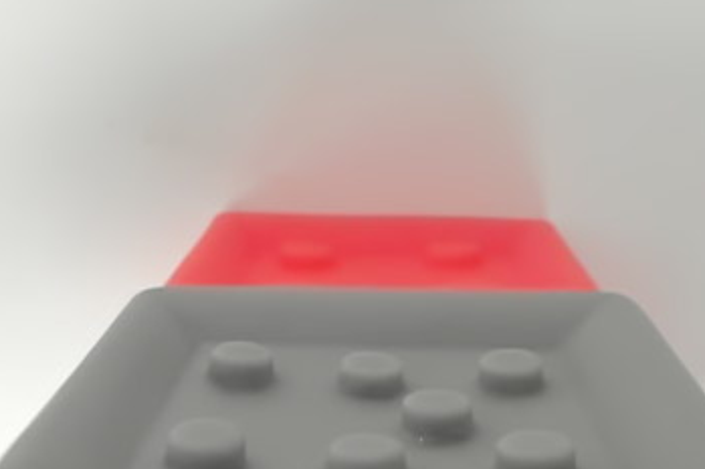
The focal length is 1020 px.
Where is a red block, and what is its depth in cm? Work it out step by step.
Pixel: (245, 249)
Edges: (195, 248), (573, 255)
Size in the image = sqrt((573 - 195)**2 + (255 - 248)**2) = 378 px
True size ~ 5.6 cm
Depth = focal length * true size / size in the image = 1020 * 5.6 / 378 = 15.1 cm
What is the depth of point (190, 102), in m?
0.162
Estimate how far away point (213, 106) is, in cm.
16.2
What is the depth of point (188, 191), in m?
0.166
